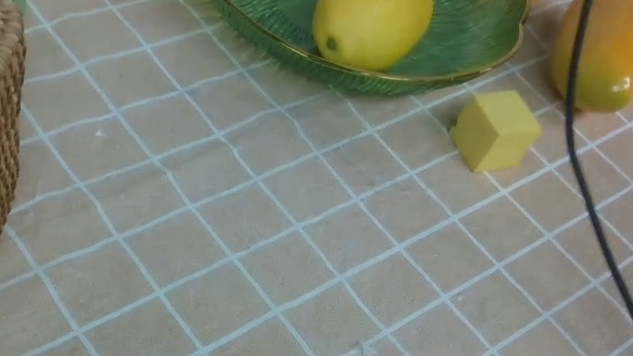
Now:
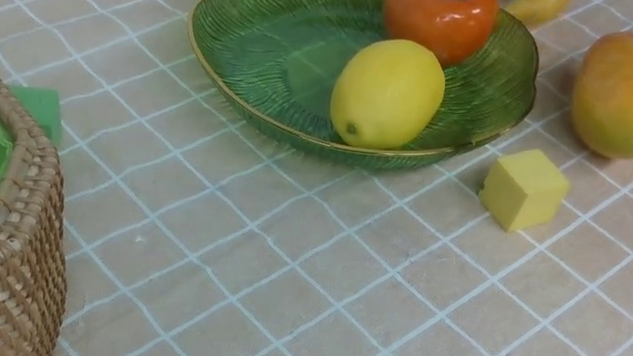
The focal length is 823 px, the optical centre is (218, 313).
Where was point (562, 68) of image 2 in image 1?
[545, 15]
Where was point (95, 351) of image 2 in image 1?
[43, 244]
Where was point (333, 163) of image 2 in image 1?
[308, 79]
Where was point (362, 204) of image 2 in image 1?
[332, 127]
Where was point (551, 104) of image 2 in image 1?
[531, 50]
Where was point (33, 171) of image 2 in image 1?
out of view
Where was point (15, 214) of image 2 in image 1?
out of view
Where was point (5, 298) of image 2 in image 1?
out of view
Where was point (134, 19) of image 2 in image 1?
out of view
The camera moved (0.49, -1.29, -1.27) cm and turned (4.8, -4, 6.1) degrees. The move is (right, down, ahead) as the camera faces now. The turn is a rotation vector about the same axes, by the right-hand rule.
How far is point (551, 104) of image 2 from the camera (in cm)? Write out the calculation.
Same point in image 1: (531, 50)
Lens distortion: small
Corrected for the turn = (531, 50) rotated by (-4.8, 4, -6.1) degrees = (563, 83)
Parallax in y = 83 - 104 = -21 px
Pixels from centre = 83 - 313 = -230 px
Depth = (focal length · move down - pixels from centre · move ahead) / parallax = (823 · (-1.29) - (-230) · (-1.27)) / (-21) = (-1061.67 - 292.1) / (-21) = -1353.77 / (-21) = 64.5 cm
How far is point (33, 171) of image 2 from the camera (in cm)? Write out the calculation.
Same point in image 1: out of view, so can't triangulate
Estimated depth ≈ 35.8 cm
